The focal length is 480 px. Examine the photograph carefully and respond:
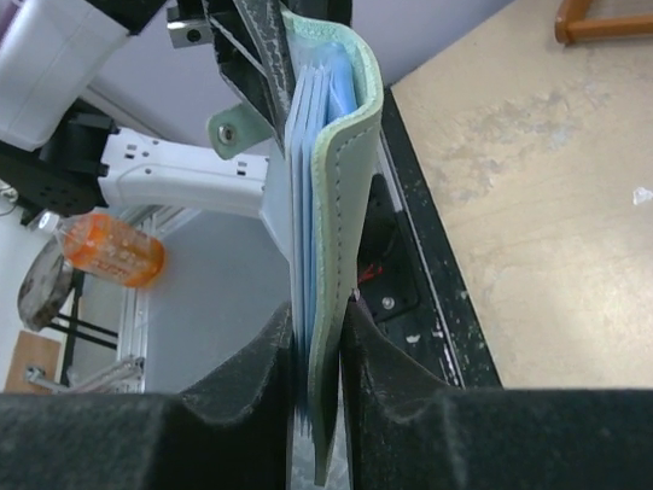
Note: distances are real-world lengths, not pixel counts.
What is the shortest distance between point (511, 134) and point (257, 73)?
0.424 m

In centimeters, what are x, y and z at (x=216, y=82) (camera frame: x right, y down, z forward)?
(-16.3, -24.0, 70.4)

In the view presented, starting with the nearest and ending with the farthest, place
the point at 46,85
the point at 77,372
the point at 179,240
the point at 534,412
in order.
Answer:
the point at 534,412
the point at 46,85
the point at 179,240
the point at 77,372

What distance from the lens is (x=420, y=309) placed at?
517mm

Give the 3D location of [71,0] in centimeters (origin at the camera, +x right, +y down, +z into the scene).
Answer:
(-14.6, -14.0, 27.0)

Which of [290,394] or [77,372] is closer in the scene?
[290,394]

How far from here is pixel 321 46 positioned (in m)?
0.133

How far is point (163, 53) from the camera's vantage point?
0.658 metres

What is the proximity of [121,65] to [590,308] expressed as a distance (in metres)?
0.654

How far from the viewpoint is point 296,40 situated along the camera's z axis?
0.484 feet

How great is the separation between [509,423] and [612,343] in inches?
17.06

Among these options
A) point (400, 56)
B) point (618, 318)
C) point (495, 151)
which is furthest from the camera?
point (400, 56)

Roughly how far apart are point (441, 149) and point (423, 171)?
0.036 m

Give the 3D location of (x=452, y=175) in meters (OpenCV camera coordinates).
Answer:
(0.150, -0.083, 0.570)

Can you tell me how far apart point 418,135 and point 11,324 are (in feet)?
8.691

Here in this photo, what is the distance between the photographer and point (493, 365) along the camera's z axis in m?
0.449

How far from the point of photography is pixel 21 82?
0.332 metres

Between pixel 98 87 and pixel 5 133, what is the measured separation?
34.9 centimetres

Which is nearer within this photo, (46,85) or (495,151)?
(46,85)

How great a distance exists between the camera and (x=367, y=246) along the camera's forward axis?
560 millimetres

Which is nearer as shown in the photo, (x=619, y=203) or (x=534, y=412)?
(x=534, y=412)

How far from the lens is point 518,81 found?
1.855ft

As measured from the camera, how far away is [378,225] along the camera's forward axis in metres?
0.567
